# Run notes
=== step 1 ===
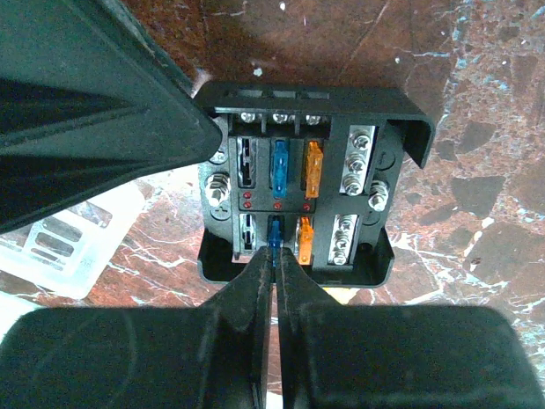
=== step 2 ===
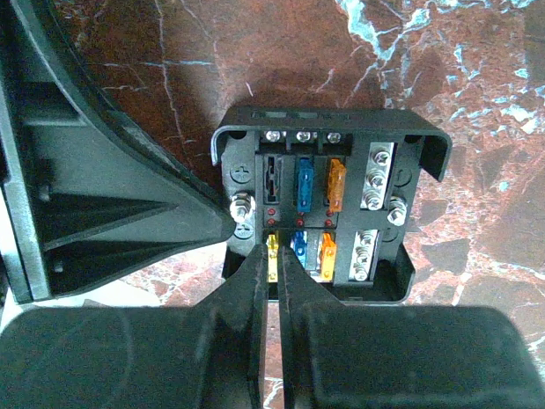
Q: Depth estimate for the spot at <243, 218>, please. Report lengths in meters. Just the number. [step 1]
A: 0.149
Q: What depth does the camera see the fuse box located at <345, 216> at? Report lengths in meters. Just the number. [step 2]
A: 0.144
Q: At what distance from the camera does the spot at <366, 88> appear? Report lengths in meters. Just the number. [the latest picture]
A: 0.145
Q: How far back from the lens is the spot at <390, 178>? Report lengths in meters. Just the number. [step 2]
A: 0.136
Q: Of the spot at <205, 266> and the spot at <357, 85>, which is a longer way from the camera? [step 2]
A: spot at <205, 266>
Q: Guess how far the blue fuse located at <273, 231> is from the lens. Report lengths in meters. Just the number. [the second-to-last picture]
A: 0.149
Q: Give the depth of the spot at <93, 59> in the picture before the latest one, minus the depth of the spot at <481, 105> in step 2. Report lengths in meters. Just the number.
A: -0.073
